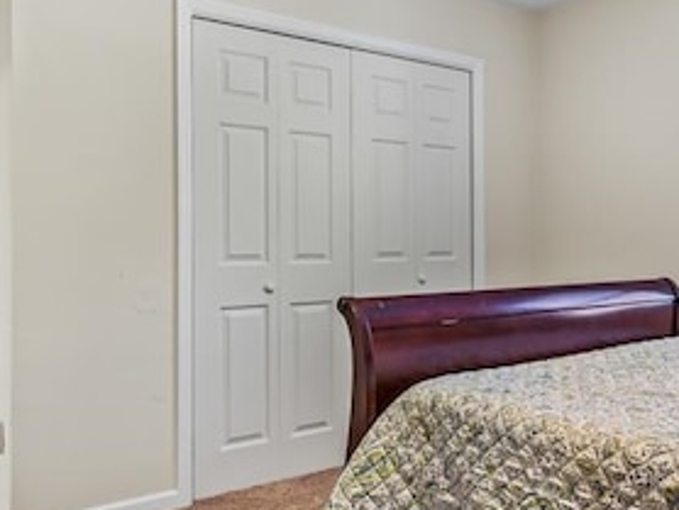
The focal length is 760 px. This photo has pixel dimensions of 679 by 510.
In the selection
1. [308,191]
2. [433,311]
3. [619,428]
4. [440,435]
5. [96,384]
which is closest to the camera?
[619,428]

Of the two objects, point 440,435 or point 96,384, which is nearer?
point 440,435

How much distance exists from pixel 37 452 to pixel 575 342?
1913 millimetres

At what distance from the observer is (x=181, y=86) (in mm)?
3133

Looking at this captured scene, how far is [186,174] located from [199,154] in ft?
0.36

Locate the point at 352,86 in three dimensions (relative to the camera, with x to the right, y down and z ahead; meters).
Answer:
(0.08, -0.81, 3.65)

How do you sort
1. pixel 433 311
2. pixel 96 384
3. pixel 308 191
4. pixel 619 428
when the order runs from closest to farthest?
pixel 619 428
pixel 433 311
pixel 96 384
pixel 308 191

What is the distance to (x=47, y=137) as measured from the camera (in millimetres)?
2863

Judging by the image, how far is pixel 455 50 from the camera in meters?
4.01

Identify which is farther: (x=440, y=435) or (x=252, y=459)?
(x=252, y=459)

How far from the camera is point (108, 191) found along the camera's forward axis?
2995 mm

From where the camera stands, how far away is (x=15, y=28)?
279 centimetres

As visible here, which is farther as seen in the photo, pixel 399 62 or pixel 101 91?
pixel 399 62

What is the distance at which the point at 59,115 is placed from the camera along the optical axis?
288cm

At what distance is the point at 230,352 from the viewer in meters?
3.32

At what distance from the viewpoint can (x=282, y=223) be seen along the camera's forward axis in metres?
3.45

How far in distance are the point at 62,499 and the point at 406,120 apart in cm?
225

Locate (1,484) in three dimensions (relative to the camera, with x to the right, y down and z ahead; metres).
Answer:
(-1.18, 0.81, 2.90)

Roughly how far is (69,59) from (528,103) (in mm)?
2527

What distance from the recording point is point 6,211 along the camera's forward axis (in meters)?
2.85

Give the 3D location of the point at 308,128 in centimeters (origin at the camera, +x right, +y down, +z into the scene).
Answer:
(-12, -59, 351)

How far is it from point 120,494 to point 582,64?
10.1 feet

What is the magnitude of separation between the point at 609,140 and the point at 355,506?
8.83 ft
